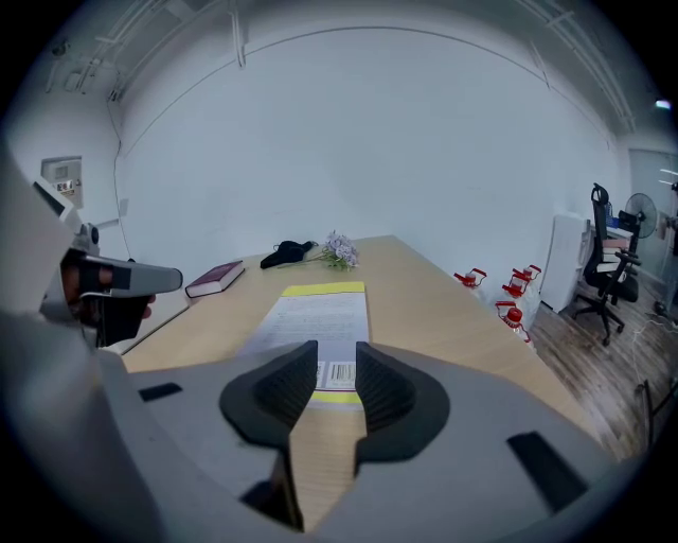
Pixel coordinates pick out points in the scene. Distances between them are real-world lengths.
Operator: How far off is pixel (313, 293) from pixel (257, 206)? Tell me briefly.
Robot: The distance of pixel (257, 206) from pixel (313, 293) is about 74.7 centimeters.
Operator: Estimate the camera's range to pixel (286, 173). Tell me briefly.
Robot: The camera sees pixel (286, 173) at a depth of 76.3 centimeters.
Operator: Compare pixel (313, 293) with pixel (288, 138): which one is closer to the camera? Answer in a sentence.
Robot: When pixel (313, 293) and pixel (288, 138) are compared by distance to the camera, the closer is pixel (313, 293).
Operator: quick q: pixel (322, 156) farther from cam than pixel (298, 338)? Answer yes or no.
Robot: Yes.
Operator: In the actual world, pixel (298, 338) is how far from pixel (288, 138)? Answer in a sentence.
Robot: A straight line from pixel (298, 338) to pixel (288, 138) would be 93.4 centimeters long.
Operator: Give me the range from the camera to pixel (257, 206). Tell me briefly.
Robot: Pixel (257, 206) has a depth from the camera of 82.9 centimeters.
